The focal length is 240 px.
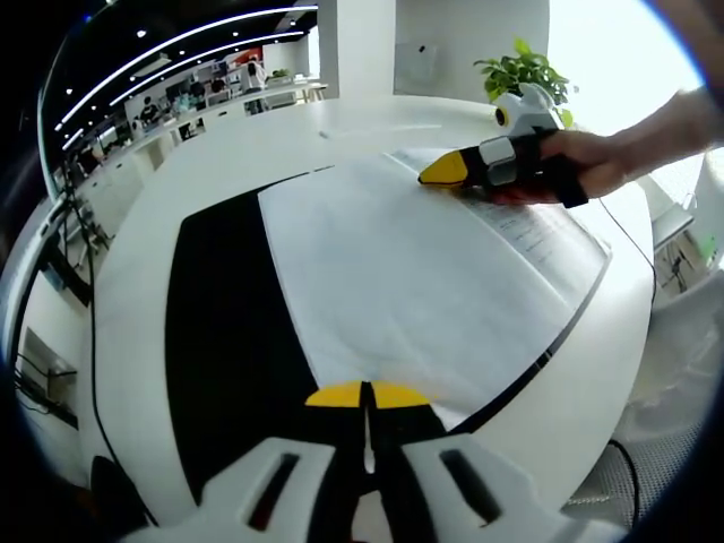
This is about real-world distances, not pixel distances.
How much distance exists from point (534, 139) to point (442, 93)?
314.2cm

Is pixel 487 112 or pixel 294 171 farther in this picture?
pixel 487 112

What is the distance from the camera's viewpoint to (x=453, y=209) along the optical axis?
0.217 meters

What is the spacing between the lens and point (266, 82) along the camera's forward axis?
9.843ft

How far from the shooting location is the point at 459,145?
38.8cm

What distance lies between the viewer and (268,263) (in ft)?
0.603

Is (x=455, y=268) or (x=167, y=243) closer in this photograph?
(x=455, y=268)

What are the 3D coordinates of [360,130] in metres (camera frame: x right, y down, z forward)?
(-0.011, -0.291, 0.432)

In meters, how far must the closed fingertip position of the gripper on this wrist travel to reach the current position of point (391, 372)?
0.015

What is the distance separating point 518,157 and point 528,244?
0.083 metres

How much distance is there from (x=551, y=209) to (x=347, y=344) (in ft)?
0.957

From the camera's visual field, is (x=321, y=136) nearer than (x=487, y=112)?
Yes

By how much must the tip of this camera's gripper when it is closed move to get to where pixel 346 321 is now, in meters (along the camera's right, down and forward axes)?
(-0.015, -0.027, 0.032)

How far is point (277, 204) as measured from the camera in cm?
24.1

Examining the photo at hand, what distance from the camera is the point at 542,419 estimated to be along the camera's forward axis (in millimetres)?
96

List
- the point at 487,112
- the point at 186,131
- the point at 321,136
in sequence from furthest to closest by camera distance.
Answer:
the point at 186,131
the point at 487,112
the point at 321,136

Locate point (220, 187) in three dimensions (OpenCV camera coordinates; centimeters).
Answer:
(-21.5, -12.5, 29.0)

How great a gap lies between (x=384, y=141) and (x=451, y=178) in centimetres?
22.6

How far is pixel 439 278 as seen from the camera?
16.6cm

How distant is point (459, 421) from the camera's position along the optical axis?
10.3 centimetres

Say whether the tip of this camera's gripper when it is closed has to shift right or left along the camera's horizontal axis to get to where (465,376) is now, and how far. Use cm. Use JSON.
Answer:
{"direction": "right", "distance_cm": 5.4}

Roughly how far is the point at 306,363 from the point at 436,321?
84 millimetres

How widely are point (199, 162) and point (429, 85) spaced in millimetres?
3218

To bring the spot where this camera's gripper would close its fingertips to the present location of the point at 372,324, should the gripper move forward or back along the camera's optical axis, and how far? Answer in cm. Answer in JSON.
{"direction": "forward", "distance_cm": 3.0}

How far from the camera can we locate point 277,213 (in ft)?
0.752

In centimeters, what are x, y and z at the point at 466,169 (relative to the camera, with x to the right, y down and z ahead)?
(9.4, -9.5, 19.4)

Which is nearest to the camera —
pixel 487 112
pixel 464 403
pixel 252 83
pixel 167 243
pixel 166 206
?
pixel 464 403
